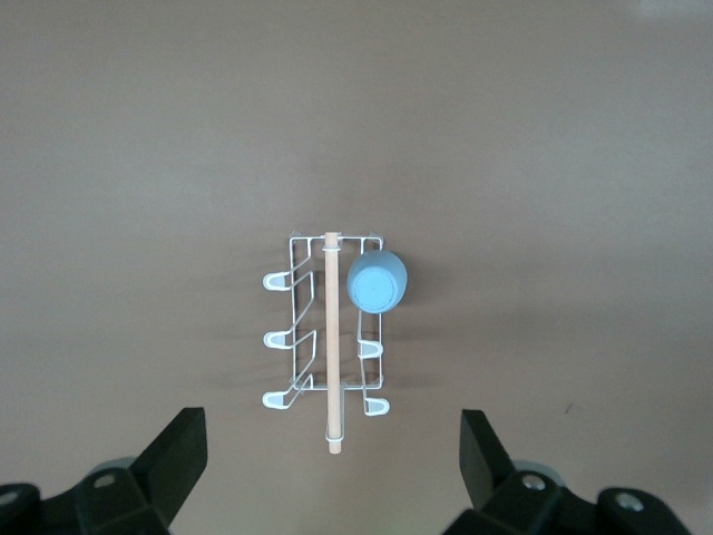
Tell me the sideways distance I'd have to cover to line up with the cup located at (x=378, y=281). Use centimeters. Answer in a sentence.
Compared with the fingertips, the cup located at (x=378, y=281) sits off to the side by 3.0cm to the right.
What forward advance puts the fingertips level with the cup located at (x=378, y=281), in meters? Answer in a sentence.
Measured along the approach axis, the fingertips are short of the cup located at (x=378, y=281) by 0.316m.
